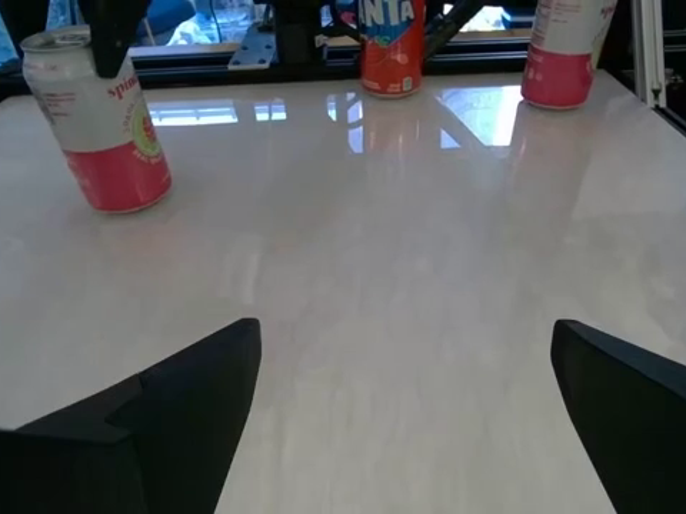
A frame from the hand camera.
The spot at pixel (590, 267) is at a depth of 29.9 cm.
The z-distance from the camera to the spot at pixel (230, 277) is 30.8 cm.
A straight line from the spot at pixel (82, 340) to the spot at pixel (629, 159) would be 44.2 cm long.
